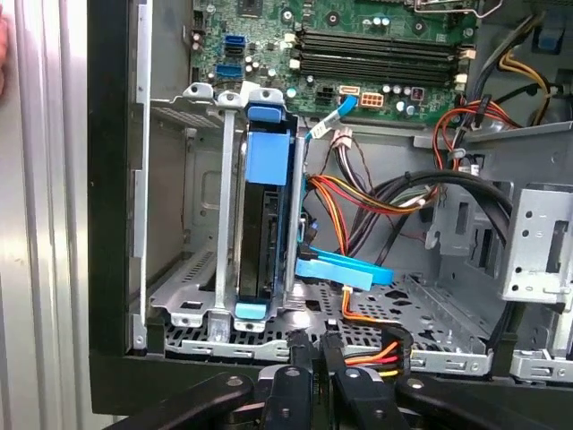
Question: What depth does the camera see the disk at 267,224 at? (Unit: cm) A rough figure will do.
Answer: 20 cm

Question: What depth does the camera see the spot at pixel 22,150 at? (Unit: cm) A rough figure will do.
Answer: 34 cm

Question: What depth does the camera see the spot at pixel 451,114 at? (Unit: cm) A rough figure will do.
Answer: 30 cm

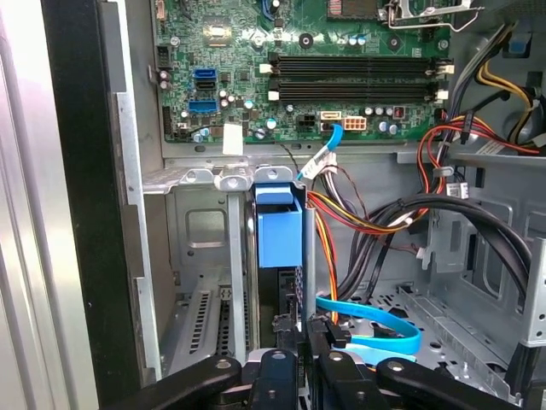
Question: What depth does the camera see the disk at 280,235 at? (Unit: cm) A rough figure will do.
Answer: 16 cm

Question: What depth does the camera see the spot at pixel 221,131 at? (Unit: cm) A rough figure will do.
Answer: 28 cm

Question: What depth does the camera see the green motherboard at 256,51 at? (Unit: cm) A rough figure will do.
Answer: 28 cm

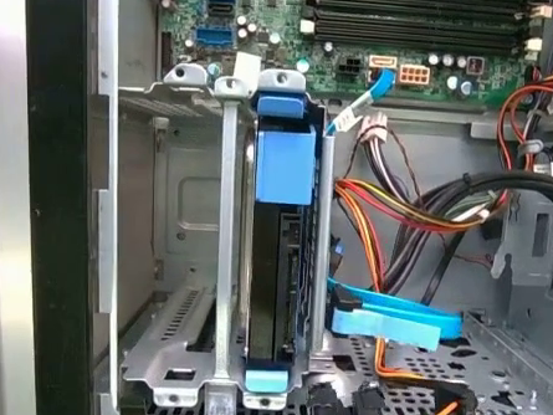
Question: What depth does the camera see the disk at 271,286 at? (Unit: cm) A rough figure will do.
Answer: 20 cm

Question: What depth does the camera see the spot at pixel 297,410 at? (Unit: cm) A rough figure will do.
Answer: 19 cm

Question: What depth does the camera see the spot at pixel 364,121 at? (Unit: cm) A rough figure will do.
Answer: 33 cm

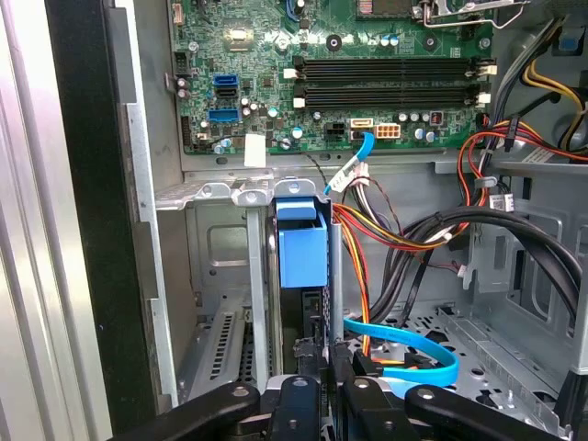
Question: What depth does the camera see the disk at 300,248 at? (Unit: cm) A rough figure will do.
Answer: 16 cm

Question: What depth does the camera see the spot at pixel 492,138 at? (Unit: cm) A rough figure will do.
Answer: 29 cm

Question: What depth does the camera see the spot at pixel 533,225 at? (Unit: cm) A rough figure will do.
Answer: 23 cm

